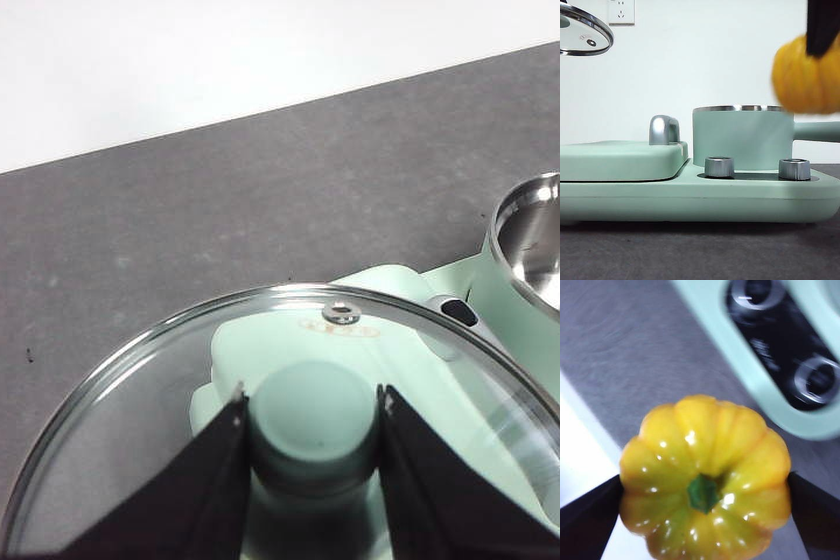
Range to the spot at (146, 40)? Approximately 23 inches.
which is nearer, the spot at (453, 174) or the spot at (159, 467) That would be the spot at (159, 467).
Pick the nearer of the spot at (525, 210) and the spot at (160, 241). The spot at (525, 210) is closer to the camera.
